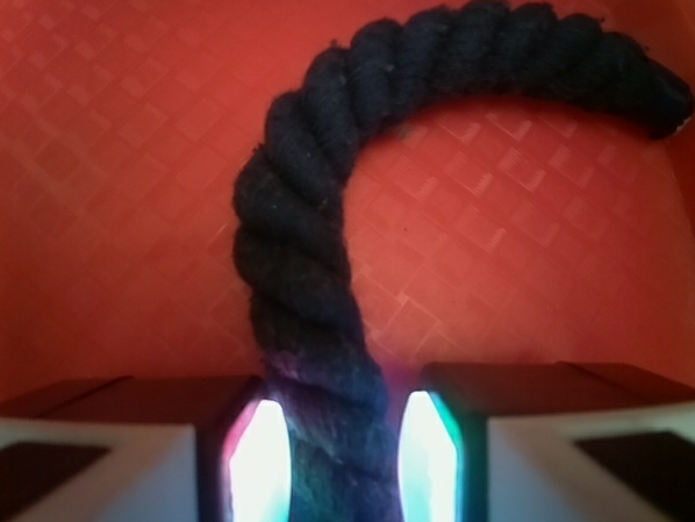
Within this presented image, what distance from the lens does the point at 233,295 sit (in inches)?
2.81

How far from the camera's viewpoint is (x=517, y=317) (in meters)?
0.074

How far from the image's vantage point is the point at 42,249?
0.070 meters

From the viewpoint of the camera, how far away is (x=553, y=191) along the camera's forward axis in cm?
8.0

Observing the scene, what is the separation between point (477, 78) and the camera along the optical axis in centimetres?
7.2

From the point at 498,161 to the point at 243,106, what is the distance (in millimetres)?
54

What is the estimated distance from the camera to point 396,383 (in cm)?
7.0

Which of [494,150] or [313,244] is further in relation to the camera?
[494,150]

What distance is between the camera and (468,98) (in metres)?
0.083

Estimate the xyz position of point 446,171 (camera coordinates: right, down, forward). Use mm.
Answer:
(20, -18, 79)

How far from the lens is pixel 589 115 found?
3.32 inches

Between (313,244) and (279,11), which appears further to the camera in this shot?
(279,11)

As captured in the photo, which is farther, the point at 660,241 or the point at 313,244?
the point at 660,241

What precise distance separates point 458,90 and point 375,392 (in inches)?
2.25

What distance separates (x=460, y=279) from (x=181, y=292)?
53mm

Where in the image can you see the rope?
(295,245)

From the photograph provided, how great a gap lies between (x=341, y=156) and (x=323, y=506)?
56 millimetres

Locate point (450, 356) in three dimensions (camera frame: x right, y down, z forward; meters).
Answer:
(0.019, 0.018, 0.072)
